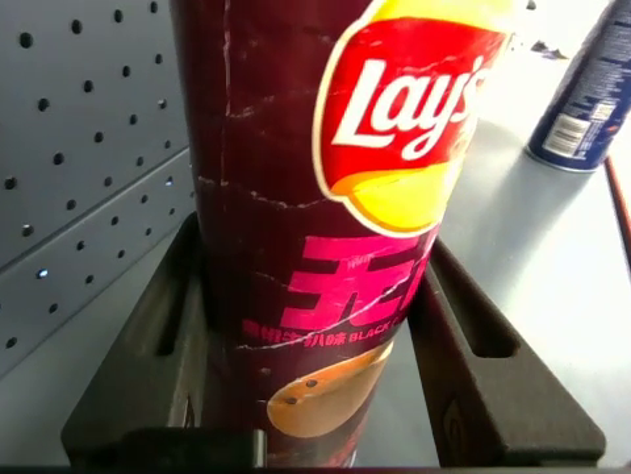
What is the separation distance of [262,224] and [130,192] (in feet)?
0.59

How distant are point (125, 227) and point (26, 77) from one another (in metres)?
0.10

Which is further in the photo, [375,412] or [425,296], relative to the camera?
[375,412]

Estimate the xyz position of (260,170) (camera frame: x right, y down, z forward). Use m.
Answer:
(-0.009, -0.010, 0.067)

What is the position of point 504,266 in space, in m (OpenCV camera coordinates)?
(0.119, 0.019, 0.290)

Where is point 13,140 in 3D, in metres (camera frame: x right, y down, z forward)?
(-0.116, -0.037, 0.155)

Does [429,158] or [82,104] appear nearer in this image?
[429,158]

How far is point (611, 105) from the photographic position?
37.6cm

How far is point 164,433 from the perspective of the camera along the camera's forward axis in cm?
5.9

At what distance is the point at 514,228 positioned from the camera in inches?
12.95

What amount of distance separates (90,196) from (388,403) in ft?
0.56

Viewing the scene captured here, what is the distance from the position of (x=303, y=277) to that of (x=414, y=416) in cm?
14.5

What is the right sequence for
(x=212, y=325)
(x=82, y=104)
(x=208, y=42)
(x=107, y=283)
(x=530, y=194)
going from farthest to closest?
(x=530, y=194) → (x=107, y=283) → (x=82, y=104) → (x=212, y=325) → (x=208, y=42)

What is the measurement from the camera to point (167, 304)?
3.37 inches

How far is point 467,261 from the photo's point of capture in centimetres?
29.1

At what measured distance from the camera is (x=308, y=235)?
7.3cm

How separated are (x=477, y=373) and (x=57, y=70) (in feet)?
0.59

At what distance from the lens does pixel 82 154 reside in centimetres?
18.9

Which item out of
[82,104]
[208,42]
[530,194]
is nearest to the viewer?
[208,42]

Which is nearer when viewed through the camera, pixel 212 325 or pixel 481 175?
pixel 212 325

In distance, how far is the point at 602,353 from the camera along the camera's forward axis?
0.24m

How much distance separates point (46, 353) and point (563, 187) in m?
0.40

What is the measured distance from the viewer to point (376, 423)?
0.19 meters
